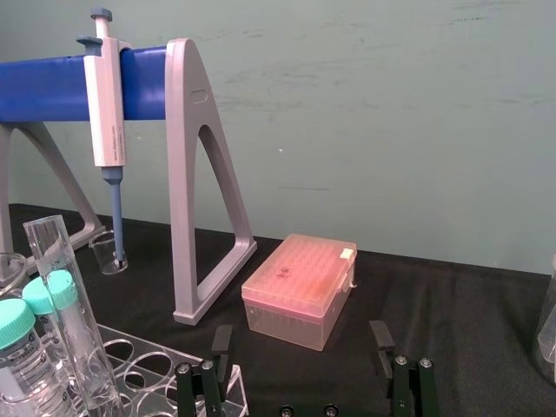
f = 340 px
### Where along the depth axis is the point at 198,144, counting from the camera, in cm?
Approx. 82.9 cm

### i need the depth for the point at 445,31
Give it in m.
Approx. 0.556 m

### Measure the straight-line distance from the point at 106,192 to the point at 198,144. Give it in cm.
Approx. 41.0 cm

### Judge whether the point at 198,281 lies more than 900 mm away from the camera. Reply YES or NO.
NO

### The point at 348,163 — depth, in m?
Approx. 0.713 m

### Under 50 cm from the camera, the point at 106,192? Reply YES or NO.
NO

